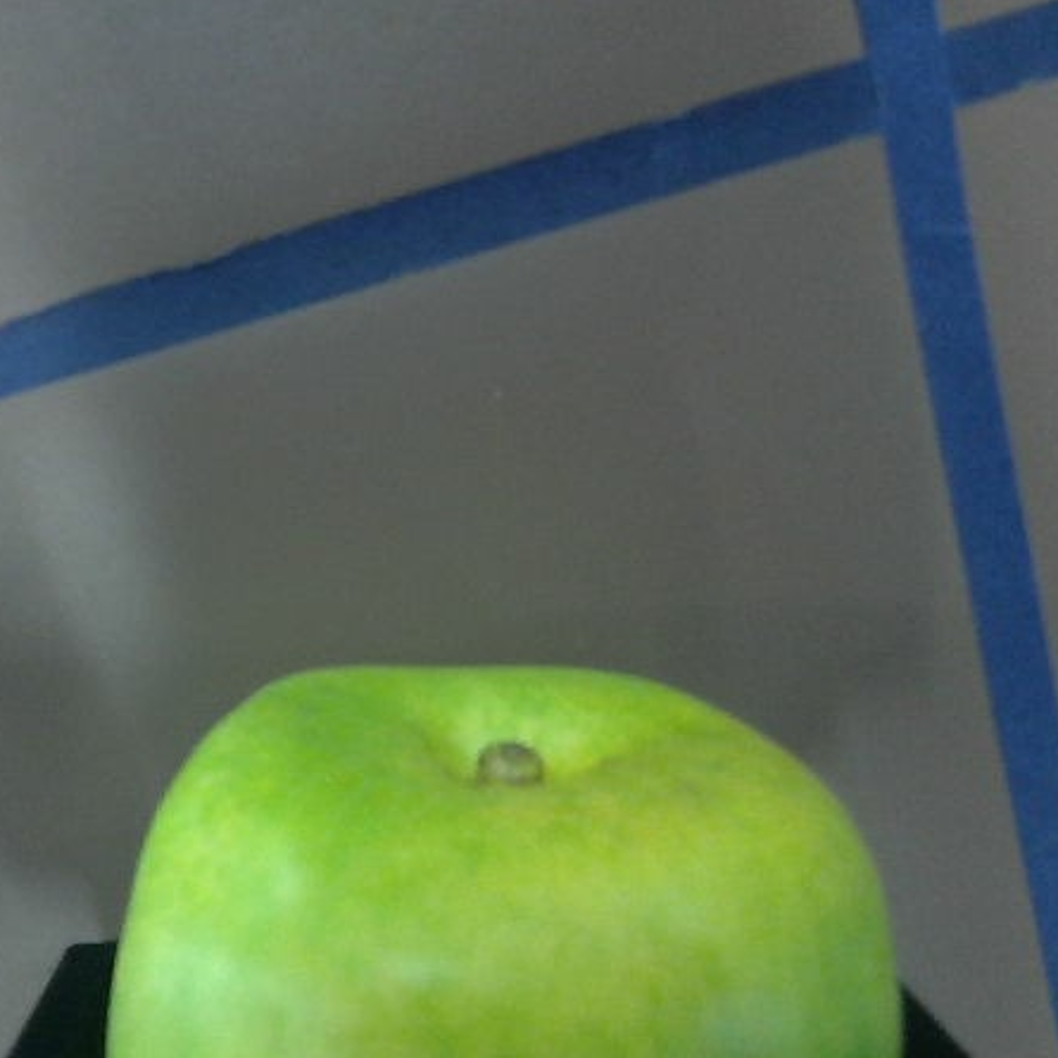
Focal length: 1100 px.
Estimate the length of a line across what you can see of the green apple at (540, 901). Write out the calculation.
Real size ≈ 8.6 cm
Opposite edges: (131, 901), (883, 901)
Apparent size = 883 − 131 = 752 px
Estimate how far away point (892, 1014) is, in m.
0.12
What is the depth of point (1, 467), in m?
0.15
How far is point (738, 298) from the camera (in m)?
0.15
